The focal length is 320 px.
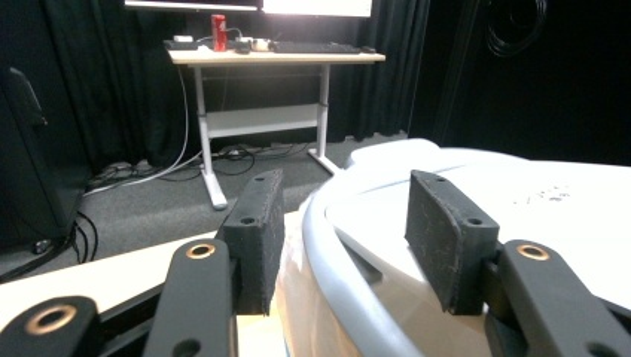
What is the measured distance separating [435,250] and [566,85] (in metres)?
1.436

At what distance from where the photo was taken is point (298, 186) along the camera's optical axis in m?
1.863

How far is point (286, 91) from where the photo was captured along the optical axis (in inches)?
77.22

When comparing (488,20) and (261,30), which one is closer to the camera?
(488,20)

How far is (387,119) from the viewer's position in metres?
2.619

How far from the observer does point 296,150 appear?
7.483ft

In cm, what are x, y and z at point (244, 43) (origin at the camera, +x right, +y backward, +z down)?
(-32.2, -145.8, -61.2)

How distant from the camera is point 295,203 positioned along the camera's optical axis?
1709mm

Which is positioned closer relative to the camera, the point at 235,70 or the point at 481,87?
the point at 481,87

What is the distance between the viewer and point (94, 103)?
5.634 feet

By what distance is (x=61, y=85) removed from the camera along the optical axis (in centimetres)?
151.7

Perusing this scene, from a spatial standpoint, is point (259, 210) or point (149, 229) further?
point (149, 229)

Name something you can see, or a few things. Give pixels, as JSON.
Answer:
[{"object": "white lid", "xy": [551, 207]}]

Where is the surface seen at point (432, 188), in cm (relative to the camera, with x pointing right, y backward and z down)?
(3.3, -9.2, 0.3)

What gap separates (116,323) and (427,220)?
0.077m

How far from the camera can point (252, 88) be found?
1.879m

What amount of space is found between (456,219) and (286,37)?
6.583 feet

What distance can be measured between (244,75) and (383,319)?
190.2 centimetres
